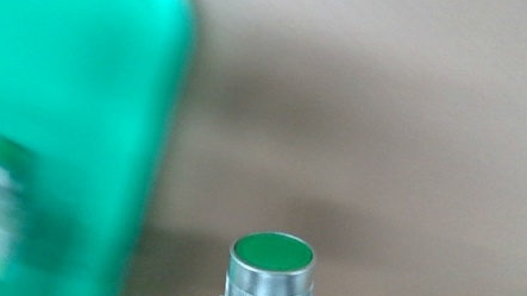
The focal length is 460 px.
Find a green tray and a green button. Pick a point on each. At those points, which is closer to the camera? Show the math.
Green tray: at (50, 14), depth ~ 20.3 cm
Green button: at (267, 251), depth ~ 14.3 cm
Comparison: 14.3 < 20.3
Closer to the camera: green button
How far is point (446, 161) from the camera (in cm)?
23.4
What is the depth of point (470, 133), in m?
0.230
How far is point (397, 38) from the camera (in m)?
0.213
